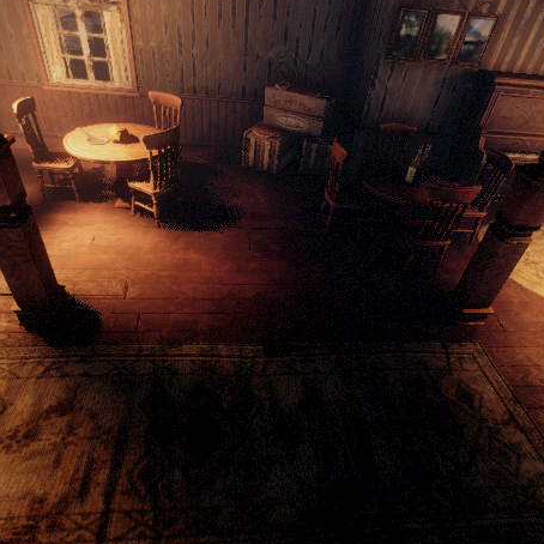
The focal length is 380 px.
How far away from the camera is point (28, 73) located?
6.89 metres

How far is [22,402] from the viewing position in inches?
115

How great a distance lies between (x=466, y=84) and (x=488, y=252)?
156 inches

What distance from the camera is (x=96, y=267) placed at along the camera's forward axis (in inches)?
174

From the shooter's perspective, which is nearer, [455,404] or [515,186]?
[455,404]

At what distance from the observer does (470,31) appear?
604cm

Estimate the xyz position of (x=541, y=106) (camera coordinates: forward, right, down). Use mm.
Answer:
(6251, 4141, -2513)

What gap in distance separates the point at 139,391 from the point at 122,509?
0.94 m

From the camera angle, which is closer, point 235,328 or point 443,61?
point 235,328

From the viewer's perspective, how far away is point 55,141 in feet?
23.7

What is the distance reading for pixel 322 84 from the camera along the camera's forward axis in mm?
7495

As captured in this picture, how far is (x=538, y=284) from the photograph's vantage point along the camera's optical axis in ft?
16.5

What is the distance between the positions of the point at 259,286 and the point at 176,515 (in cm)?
256

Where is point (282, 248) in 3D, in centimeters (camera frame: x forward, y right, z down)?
(513, 13, -28)

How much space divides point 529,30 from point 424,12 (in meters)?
1.71

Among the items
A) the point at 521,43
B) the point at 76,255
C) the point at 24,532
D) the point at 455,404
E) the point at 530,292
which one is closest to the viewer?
the point at 24,532

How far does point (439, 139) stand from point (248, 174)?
132 inches

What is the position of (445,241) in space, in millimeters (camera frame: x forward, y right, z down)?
(4640, 2054, -337)

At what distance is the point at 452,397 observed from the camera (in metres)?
3.38

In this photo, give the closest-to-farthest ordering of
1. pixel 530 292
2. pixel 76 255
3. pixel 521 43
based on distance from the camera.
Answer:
pixel 76 255, pixel 530 292, pixel 521 43

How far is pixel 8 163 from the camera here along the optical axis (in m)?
2.94

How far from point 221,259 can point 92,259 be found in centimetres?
151

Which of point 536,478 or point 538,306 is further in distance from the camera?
point 538,306
